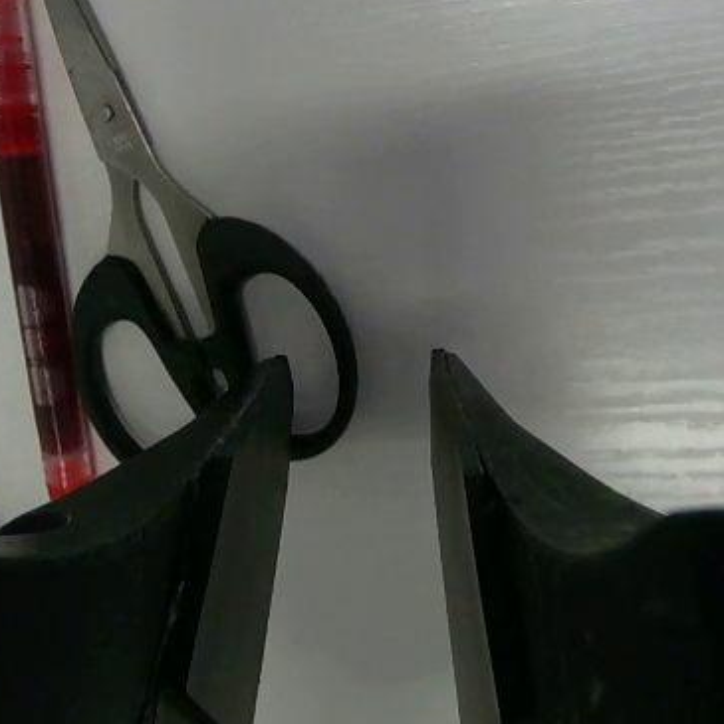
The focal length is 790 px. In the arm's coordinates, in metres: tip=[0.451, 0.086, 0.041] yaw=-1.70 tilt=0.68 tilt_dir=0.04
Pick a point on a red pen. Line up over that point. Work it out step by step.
Red pen: at (0, 30)
Going straight down, the gripper lands at: (367, 353)
Gap right in the image ≈ -0.068 m
Gap up in the image ≈ 0.065 m
Image right, in the arm's axes = (cos(yaw), sin(yaw)) = (cos(-1.70), sin(-1.70)) = (-0.129, -0.992)
Image up, in the arm's axes = (-sin(yaw), cos(yaw)) = (0.992, -0.129)
Move = gap right × image right + gap up × image up = -0.068 × (-0.129, -0.992) + 0.065 × (0.992, -0.129) = (0.073, 0.059) m
Target = tip + move = (0.451, 0.086) + (0.073, 0.059) = (0.524, 0.145) m
Distance to move = √(0.073² + 0.059²) = 0.094 m
Lined up to begin with (within 0.02 m)? 0.094 ≥ 0.02, so no
